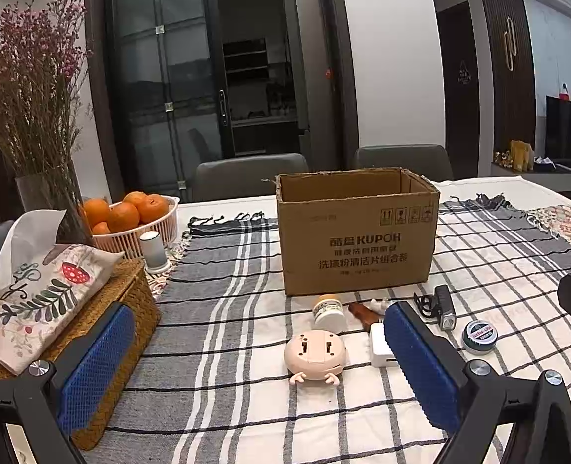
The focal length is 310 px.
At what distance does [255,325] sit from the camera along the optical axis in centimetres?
39.8

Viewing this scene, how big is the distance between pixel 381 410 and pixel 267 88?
12.328 feet

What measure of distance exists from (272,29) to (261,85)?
29.58 inches

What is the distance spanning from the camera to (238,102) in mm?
3528

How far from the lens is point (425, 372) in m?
0.082

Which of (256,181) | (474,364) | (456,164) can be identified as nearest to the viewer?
(474,364)

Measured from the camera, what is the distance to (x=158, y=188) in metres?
1.837

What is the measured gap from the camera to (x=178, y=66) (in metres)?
1.518

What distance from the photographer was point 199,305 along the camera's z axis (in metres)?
0.445

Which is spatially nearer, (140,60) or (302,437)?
(302,437)

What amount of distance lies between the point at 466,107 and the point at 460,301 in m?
3.391

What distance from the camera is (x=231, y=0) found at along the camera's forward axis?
2.897 metres

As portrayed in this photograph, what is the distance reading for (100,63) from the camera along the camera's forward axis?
55.19 inches

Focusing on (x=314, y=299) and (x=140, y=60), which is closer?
(x=314, y=299)

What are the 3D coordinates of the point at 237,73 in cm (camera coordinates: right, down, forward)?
(-56.2, -195.0, 336.6)

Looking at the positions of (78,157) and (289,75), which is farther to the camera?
(289,75)

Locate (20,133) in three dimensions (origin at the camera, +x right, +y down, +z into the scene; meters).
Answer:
(-0.409, -0.150, 0.321)

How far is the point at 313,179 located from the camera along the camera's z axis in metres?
0.516

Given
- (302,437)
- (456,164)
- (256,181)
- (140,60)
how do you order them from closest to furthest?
(302,437) < (256,181) < (140,60) < (456,164)

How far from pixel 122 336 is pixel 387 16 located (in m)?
1.894

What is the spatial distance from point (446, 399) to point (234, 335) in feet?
1.142

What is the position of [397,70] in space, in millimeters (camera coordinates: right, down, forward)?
(663, -907, 1486)

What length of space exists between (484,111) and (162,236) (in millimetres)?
3239
